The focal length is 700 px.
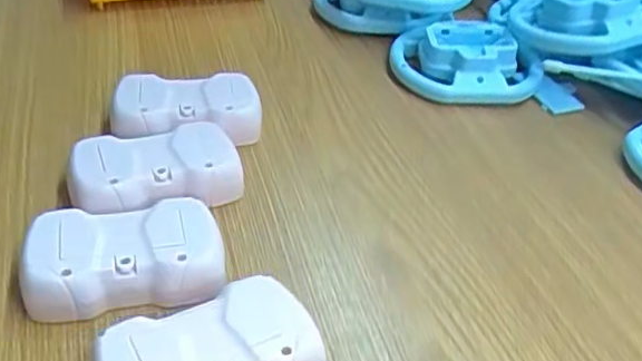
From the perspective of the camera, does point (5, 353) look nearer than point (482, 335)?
Yes

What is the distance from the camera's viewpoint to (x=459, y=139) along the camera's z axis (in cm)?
46.0

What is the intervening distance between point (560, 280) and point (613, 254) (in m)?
0.043

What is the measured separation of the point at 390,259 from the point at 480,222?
0.065m

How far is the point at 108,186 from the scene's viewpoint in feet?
1.122

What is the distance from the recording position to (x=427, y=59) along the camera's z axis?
0.527 metres

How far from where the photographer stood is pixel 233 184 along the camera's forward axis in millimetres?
373

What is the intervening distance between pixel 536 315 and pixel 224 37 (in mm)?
414

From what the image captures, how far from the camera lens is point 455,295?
1.088 feet

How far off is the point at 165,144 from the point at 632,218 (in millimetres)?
268

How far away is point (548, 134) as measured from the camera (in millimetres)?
477

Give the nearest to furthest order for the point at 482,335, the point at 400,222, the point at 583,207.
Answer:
the point at 482,335, the point at 400,222, the point at 583,207

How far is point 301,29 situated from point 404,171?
22.6cm

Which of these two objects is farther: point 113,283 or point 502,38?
point 502,38

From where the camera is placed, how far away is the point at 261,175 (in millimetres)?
396

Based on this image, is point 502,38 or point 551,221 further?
point 502,38

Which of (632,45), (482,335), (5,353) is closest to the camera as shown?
(5,353)

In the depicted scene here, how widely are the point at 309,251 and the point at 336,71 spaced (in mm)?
221

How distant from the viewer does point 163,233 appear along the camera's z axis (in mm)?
312

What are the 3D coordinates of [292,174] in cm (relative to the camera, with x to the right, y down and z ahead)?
(-1.6, -0.3, 39.6)

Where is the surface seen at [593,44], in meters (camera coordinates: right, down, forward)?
(0.191, -0.096, 0.492)

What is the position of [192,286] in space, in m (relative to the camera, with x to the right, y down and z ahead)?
(-0.056, 0.046, 0.302)

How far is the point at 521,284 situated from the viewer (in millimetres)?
347
